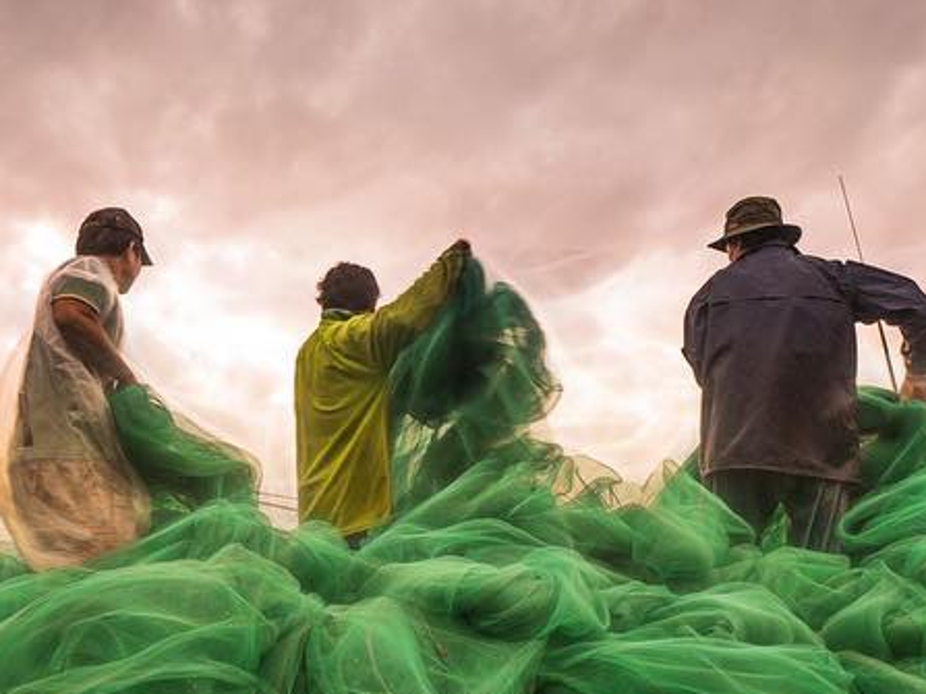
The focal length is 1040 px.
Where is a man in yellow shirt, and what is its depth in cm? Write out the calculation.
Pixel: (357, 390)
Opposite edges: (324, 518), (454, 241)
Apparent size = sqrt((454 - 324)^2 + (518 - 241)^2) = 306 px
True size ≈ 102.4 cm
Distance from the camera = focal length * true size / apparent size = 1040 * 102.4 / 306 = 348.0 cm
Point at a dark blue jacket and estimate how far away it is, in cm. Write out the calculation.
Pixel: (794, 359)
Opposite edges: (703, 440), (893, 272)
Apparent size = sqrt((893 - 703)^2 + (440 - 272)^2) = 254 px
True size ≈ 85.4 cm
Distance from the camera = focal length * true size / apparent size = 1040 * 85.4 / 254 = 349.7 cm
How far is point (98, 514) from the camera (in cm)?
312.6
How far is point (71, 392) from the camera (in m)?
3.184
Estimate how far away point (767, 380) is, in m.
3.382
